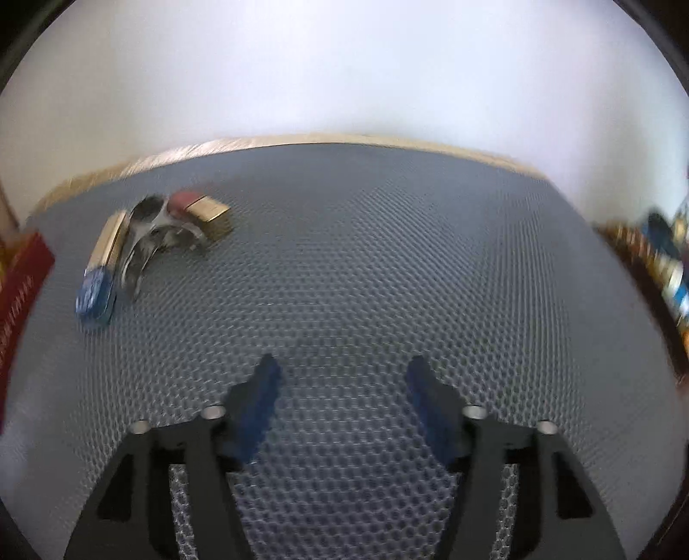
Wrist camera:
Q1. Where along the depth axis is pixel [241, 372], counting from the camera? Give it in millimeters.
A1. 146 millimeters

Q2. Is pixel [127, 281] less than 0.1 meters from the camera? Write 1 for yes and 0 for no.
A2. 0

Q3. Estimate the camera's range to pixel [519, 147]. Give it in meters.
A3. 0.397 meters

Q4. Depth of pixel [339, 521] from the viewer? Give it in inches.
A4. 3.8 inches

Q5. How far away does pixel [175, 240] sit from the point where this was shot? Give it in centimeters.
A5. 21.1 centimeters

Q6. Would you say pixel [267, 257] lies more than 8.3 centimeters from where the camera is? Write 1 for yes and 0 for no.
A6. 1

